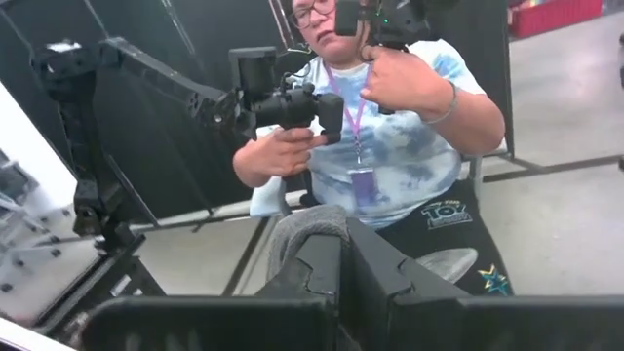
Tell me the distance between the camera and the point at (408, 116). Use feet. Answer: Roughly 2.3 feet.
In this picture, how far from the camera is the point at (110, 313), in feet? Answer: Roughly 0.1 feet.
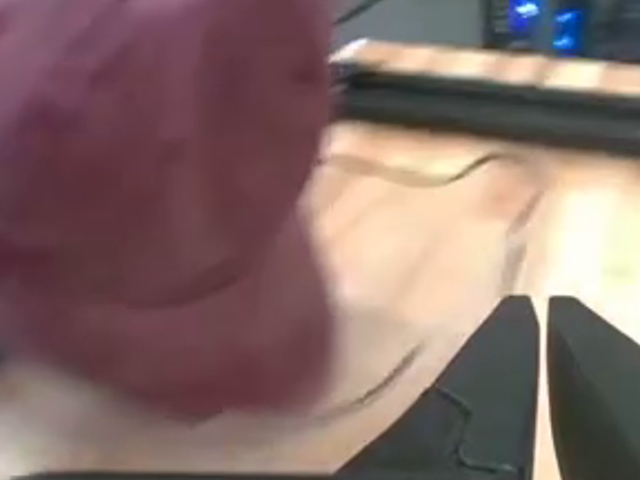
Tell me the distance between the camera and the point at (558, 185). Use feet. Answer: Roughly 1.6 feet.
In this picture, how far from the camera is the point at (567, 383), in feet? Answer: Roughly 0.3 feet.
